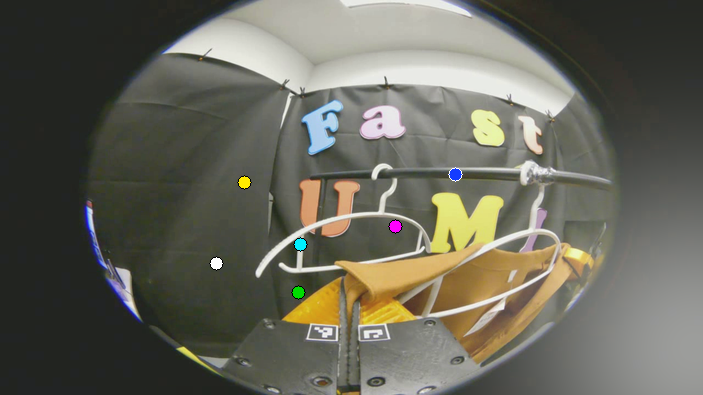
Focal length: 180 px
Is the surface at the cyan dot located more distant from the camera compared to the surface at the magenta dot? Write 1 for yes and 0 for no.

0

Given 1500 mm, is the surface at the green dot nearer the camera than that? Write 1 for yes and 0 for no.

1

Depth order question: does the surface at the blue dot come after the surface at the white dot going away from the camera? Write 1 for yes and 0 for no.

0

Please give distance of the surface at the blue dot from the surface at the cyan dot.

225 mm.

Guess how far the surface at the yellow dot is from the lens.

719 mm.

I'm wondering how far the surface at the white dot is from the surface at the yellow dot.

459 mm.

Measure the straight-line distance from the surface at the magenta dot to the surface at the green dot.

670 mm.

